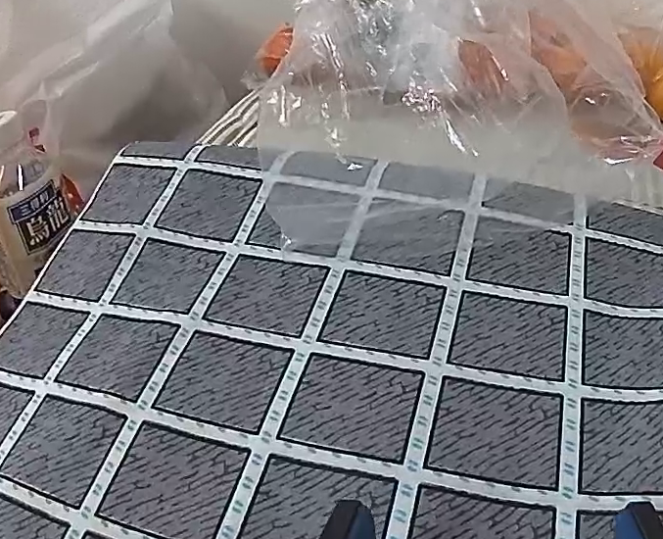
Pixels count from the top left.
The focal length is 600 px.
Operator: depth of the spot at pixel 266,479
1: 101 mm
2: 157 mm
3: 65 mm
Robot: 2
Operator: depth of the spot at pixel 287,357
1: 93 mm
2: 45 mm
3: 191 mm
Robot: 3
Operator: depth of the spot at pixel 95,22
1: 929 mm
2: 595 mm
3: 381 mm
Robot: 3
